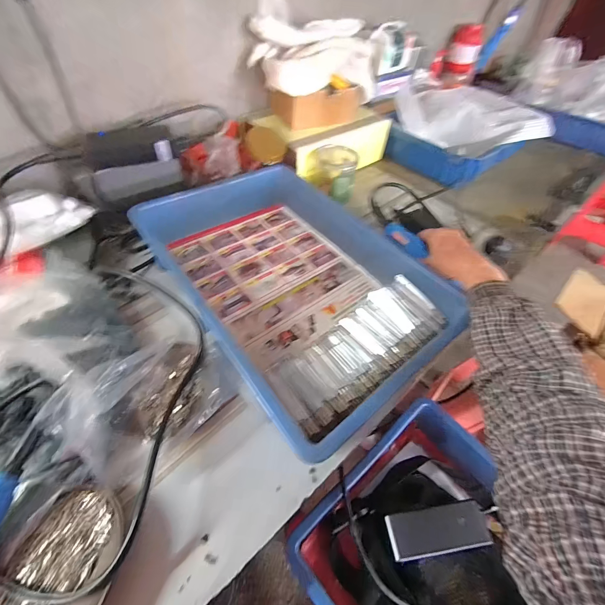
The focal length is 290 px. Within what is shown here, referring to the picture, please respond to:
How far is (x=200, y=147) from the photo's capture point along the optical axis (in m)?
0.57

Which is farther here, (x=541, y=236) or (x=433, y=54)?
(x=433, y=54)

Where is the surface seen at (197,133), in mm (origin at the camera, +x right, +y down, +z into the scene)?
(-214, -345, 597)

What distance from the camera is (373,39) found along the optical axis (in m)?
0.67

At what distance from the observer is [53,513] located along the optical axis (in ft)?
0.85

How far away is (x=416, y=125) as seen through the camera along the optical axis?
2.295 ft

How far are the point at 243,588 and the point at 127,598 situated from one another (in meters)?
0.64

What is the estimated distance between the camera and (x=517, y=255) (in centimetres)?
57.1

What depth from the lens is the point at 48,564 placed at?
0.24 metres

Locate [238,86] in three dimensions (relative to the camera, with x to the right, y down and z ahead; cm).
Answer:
(-13.6, -46.1, 62.2)

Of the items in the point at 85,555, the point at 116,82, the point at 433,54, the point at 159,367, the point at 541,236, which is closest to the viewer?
the point at 85,555

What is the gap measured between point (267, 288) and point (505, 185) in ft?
2.15

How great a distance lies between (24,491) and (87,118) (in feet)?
1.65

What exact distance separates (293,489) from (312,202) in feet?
1.52

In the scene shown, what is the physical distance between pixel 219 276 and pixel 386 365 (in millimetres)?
284

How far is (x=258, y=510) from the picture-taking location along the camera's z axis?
0.940ft

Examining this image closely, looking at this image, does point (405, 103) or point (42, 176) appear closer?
point (42, 176)

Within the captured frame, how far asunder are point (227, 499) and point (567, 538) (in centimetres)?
26.8

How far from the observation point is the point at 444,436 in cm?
45.2

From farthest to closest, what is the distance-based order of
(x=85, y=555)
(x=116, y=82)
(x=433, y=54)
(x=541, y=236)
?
(x=433, y=54) → (x=541, y=236) → (x=116, y=82) → (x=85, y=555)

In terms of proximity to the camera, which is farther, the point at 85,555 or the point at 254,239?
the point at 254,239

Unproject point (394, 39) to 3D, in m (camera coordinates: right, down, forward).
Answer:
(0.209, -0.597, 0.663)

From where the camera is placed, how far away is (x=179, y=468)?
302 millimetres
